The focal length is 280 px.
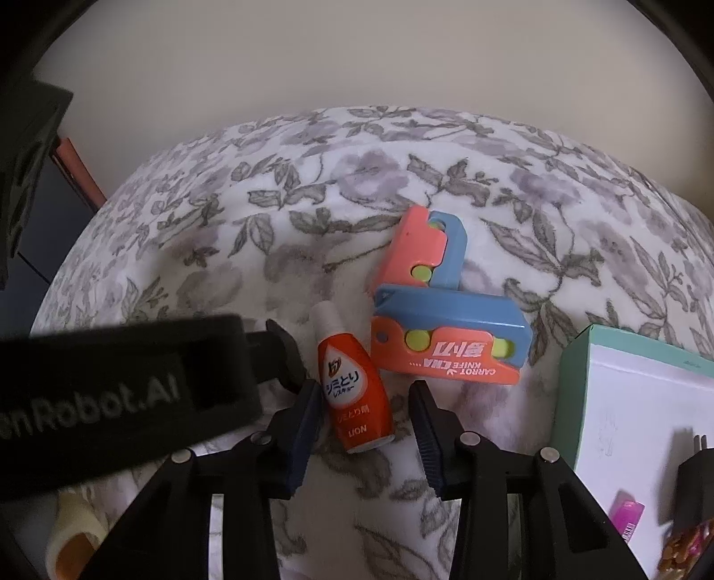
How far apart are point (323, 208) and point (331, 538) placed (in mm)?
213

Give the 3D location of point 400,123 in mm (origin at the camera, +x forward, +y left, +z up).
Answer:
(262, -45, 221)

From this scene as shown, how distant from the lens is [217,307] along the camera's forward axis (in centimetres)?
17.2

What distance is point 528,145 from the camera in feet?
0.705

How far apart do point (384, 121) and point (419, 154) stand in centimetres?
10.7

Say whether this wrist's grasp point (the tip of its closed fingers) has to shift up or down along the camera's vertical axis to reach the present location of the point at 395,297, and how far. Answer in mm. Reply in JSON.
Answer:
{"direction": "up", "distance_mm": 43}

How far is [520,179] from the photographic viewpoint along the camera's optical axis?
0.187 meters

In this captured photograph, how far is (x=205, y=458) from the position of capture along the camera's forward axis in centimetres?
6.4

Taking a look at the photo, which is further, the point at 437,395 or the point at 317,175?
the point at 317,175

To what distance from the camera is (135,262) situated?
0.753ft

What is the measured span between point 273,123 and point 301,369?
1.313 feet

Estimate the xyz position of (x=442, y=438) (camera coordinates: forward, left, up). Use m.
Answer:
(0.078, -0.025, -0.039)

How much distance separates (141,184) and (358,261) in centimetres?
53.9

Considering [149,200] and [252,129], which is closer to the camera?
[149,200]

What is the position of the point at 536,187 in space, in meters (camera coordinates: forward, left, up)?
(0.181, -0.148, 0.108)

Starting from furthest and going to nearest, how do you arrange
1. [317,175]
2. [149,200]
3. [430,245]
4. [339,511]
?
[149,200]
[317,175]
[430,245]
[339,511]

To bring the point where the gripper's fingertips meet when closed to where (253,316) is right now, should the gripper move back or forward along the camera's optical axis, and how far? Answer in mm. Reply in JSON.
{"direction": "forward", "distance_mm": 33}

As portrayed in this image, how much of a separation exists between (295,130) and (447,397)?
360 mm

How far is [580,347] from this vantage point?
0.313ft

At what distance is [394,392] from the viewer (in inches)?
5.05

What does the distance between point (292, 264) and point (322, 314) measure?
0.178 feet

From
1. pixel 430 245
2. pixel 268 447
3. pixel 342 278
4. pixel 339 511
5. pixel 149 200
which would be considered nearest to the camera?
pixel 268 447

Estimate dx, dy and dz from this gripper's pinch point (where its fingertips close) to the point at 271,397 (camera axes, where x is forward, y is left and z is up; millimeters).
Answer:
(6, 49, -7)

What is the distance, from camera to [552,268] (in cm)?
14.4

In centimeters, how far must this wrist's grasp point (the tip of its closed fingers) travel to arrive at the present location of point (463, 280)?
8.3

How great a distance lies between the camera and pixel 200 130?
0.421 meters

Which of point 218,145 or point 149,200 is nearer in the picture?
point 149,200
